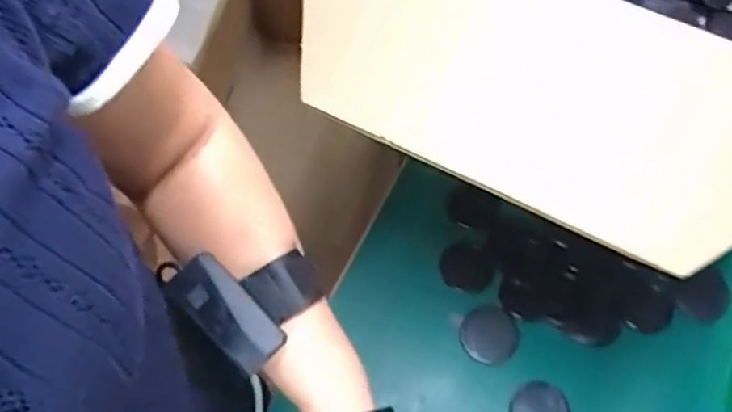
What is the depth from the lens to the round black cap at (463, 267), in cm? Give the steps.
Edges: (438, 267), (494, 267)
Physical size parallel to the image plane ≈ 5.3 cm
Size in pixels = 494 - 438 = 56 px
Focal length ≈ 630 px
Depth = focal length · physical size / size in pixels = 630 · 5.3 / 56 = 59.6 cm
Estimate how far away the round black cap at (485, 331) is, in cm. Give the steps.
Edges: (458, 335), (519, 335)
Physical size parallel to the image plane ≈ 5.5 cm
Size in pixels = 519 - 458 = 61 px
Depth = focal length · physical size / size in pixels = 630 · 5.5 / 61 = 56.8 cm
